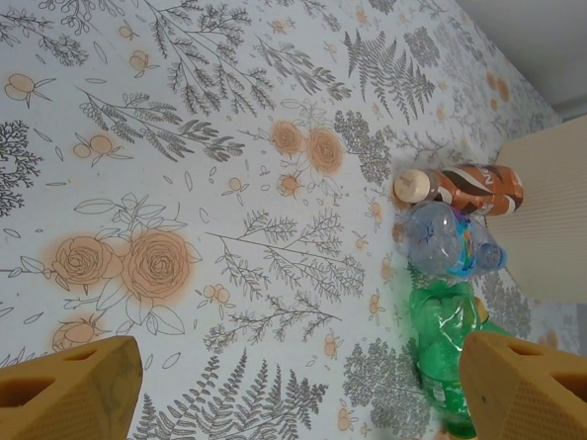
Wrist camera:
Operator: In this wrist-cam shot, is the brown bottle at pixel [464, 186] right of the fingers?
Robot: Yep.
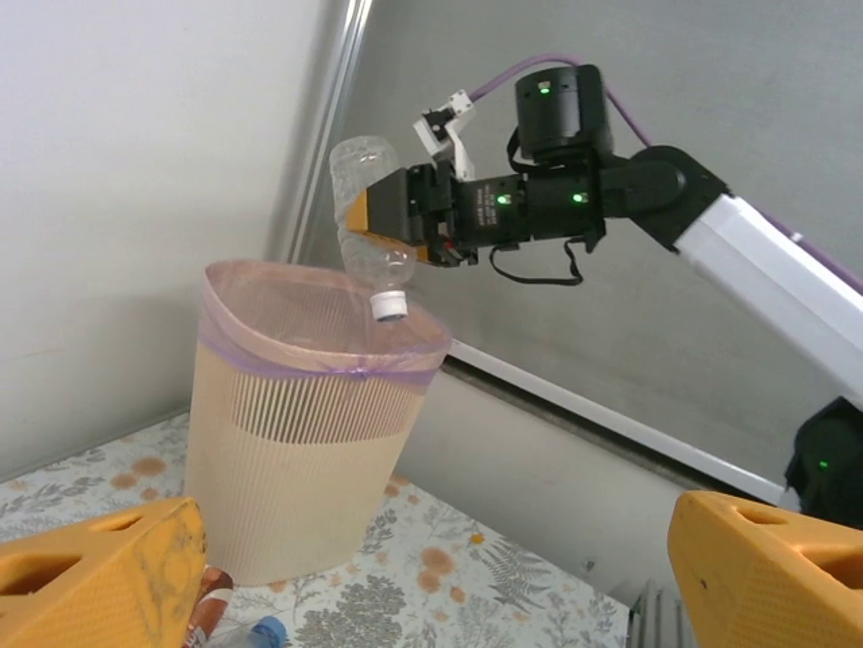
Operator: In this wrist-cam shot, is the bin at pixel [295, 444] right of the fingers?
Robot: Nope.
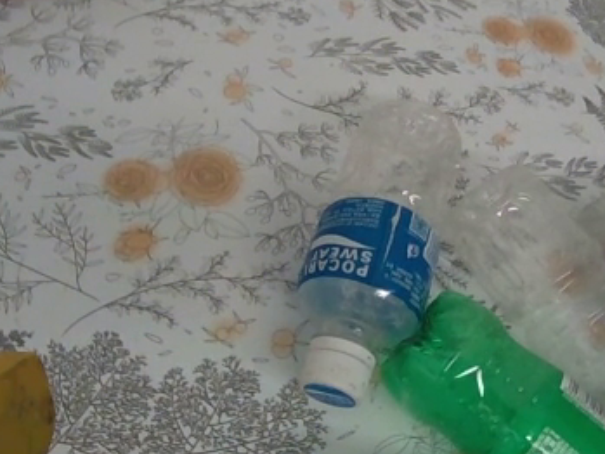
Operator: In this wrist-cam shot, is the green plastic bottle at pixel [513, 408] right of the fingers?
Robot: Yep.
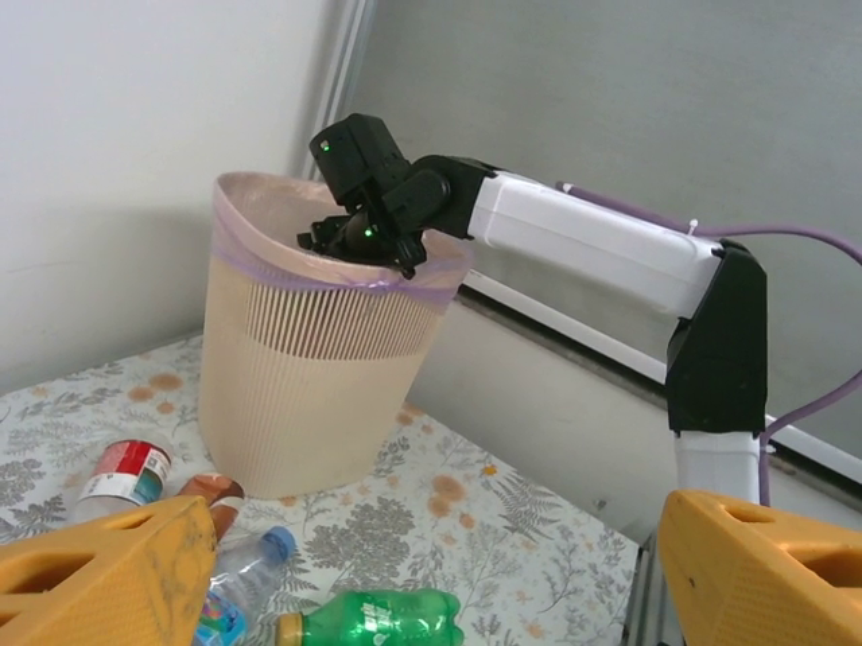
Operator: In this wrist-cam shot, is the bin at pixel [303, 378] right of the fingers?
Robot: Nope.
